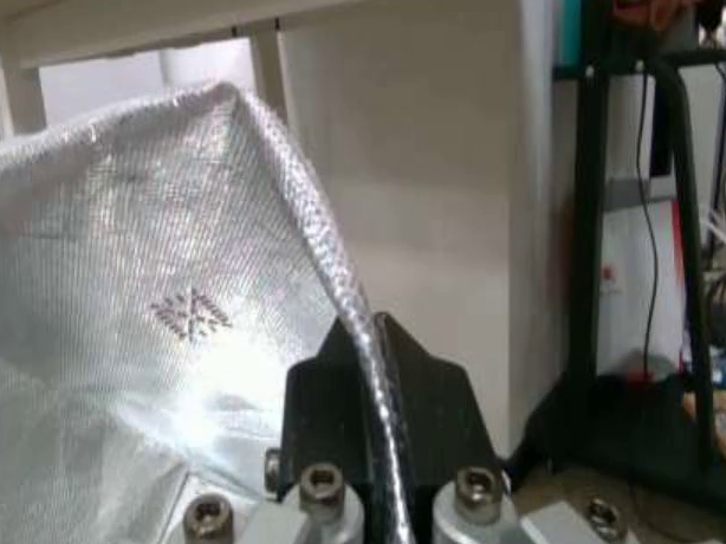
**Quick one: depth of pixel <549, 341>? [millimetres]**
Close to 1161 millimetres.

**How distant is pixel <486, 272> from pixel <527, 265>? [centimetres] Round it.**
Estimated: 8 centimetres.

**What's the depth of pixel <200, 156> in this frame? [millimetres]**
Depth: 161 millimetres.

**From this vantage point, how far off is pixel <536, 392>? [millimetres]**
Maybe 1142 millimetres.

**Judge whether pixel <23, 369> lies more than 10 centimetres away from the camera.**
yes

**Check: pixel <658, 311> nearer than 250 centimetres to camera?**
yes

